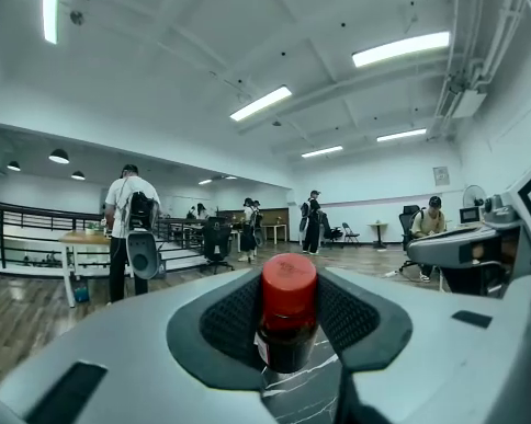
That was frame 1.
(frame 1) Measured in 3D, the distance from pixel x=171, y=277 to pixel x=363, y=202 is 5.6 meters.
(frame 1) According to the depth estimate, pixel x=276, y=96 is 2.1 meters from the camera.
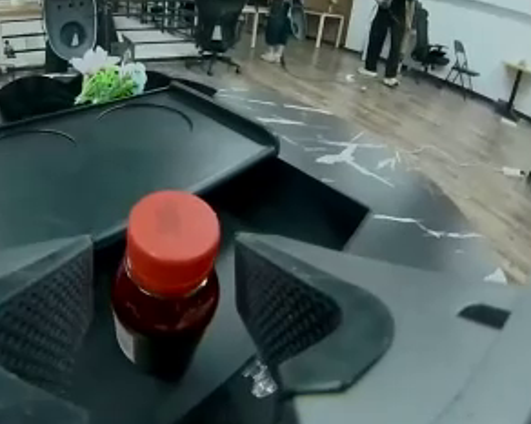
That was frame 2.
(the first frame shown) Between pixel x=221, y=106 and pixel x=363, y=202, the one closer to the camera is pixel x=221, y=106.
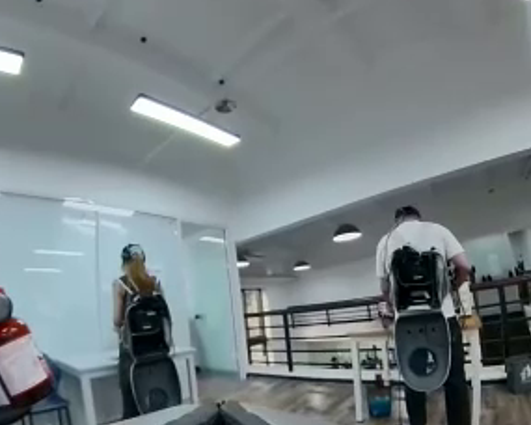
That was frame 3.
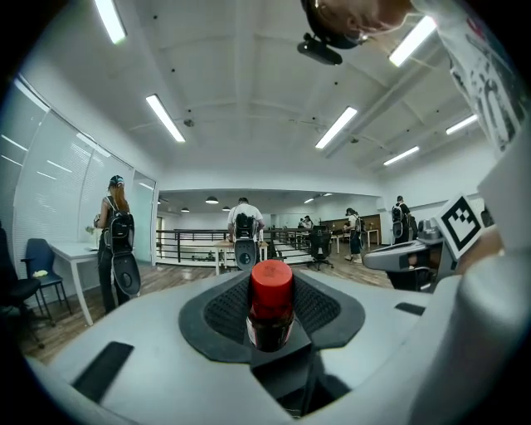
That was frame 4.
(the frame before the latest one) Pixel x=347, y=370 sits 3.3 meters from the camera.
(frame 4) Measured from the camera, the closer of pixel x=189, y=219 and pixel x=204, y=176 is pixel x=204, y=176.
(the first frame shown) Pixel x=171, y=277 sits 2.7 meters from the camera.
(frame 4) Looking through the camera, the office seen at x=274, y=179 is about 3.6 meters away.
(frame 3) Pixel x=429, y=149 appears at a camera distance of 3.0 meters.
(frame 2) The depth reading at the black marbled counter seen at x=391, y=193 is 0.3 meters.
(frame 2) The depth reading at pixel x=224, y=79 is 2.7 meters.
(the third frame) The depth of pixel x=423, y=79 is 3.2 meters.
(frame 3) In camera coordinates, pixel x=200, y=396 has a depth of 2.9 meters.
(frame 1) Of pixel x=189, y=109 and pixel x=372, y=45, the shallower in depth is pixel x=372, y=45.
